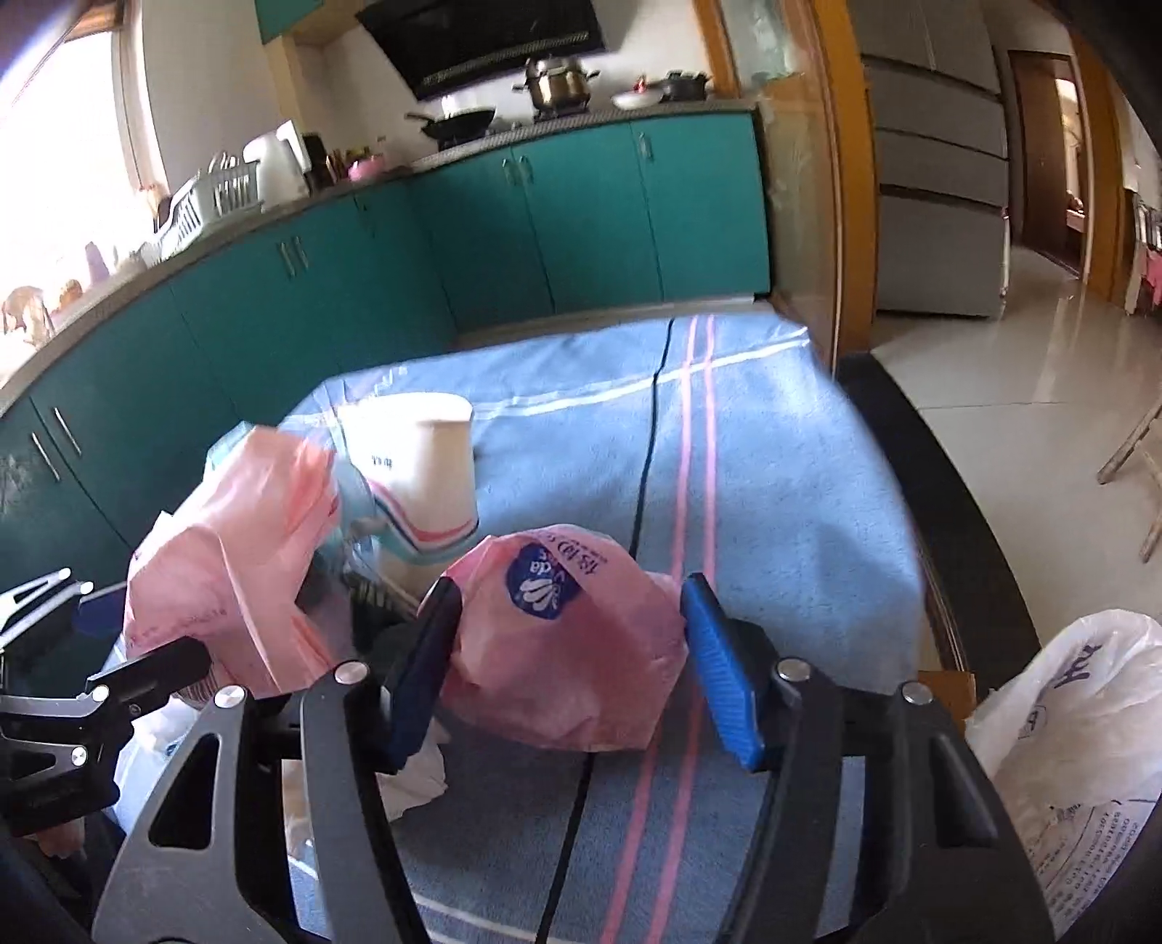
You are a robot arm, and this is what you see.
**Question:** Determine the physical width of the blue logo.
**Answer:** Approximately 16 mm

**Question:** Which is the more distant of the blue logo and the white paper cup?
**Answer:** The white paper cup

